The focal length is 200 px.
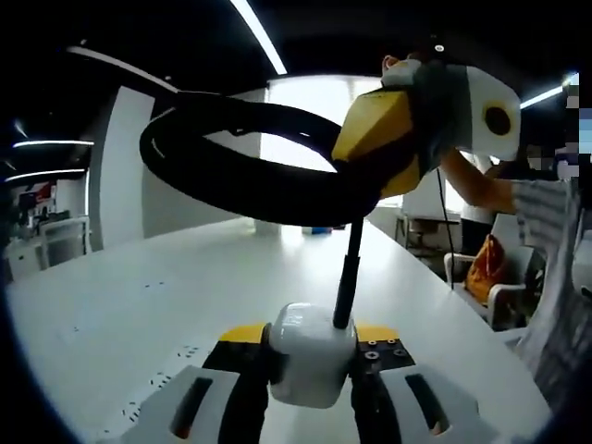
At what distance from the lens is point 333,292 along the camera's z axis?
336 mm

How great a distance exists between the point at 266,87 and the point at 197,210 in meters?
1.908

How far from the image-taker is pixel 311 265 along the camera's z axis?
478 mm

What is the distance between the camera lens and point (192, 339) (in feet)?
0.595

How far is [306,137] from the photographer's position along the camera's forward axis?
0.110 metres

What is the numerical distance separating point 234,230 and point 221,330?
2.714 ft

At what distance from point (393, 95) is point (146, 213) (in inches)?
140.85

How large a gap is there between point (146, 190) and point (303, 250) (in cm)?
321.9

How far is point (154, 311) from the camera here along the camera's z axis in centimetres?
21.7

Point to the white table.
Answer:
(139, 296)

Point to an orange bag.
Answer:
(486, 264)

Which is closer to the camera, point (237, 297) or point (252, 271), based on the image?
point (237, 297)

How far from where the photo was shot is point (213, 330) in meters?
0.207

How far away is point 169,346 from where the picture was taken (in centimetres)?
15.9

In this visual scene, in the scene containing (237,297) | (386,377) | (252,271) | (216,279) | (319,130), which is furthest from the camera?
(252,271)

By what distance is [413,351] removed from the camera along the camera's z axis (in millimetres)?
169

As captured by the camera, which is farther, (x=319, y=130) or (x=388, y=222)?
(x=388, y=222)

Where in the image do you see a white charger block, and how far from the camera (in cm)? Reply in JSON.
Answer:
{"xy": [312, 365], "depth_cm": 6.7}

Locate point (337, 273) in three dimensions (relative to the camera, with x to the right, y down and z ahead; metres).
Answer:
(0.073, 0.090, 0.433)

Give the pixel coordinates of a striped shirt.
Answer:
(550,277)

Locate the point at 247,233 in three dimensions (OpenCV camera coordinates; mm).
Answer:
(-276, 0, 919)
